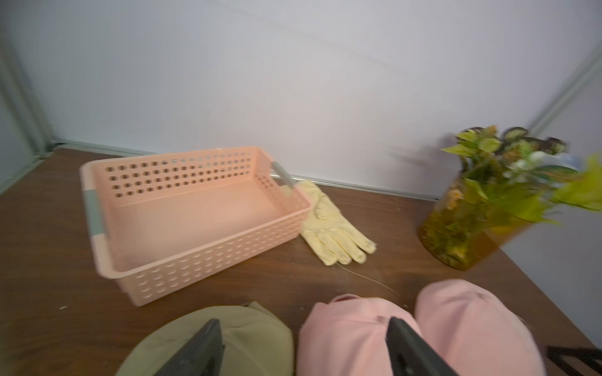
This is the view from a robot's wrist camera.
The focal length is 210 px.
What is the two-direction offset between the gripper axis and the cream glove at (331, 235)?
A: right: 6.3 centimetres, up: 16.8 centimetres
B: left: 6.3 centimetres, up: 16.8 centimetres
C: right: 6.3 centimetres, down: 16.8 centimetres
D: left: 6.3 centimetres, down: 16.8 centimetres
C
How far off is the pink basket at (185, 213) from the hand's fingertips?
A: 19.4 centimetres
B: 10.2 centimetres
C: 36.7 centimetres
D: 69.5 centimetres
C
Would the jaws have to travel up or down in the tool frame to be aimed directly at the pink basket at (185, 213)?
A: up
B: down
B
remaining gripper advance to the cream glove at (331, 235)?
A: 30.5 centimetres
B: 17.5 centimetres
A
